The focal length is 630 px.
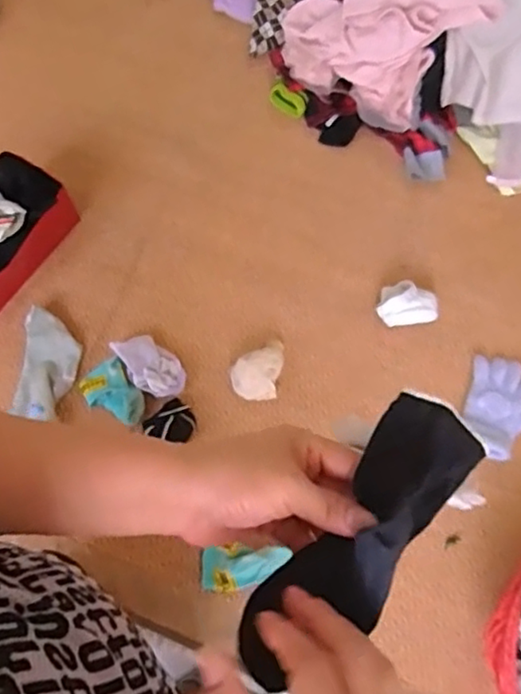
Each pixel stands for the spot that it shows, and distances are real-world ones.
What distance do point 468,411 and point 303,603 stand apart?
58.1 cm

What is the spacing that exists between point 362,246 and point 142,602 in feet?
1.985

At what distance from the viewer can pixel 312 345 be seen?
0.907m

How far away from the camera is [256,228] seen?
3.403 ft

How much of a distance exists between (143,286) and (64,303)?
0.412 ft

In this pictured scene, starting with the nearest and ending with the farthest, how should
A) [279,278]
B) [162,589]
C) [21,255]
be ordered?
[162,589]
[21,255]
[279,278]

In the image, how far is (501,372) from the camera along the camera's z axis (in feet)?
2.909

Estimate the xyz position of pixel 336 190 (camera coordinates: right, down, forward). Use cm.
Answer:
(12.7, -26.3, 103.6)

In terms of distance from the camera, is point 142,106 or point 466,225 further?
point 142,106

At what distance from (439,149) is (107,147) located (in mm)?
557

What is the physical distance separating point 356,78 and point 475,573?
74.8 centimetres

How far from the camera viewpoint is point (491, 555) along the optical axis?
32.69 inches

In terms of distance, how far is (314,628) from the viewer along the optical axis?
0.326 meters

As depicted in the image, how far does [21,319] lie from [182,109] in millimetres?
468

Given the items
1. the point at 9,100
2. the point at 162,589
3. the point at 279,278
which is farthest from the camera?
the point at 9,100

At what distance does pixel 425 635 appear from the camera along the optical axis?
0.797 meters

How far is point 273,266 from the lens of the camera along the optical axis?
992mm

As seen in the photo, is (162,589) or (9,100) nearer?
(162,589)

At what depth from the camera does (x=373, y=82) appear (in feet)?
3.230

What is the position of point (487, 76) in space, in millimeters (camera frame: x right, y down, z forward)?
(347, -415, 941)

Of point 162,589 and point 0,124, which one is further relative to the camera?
point 0,124

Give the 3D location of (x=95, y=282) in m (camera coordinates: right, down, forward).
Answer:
(-0.255, -0.101, 0.948)

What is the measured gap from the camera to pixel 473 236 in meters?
0.975
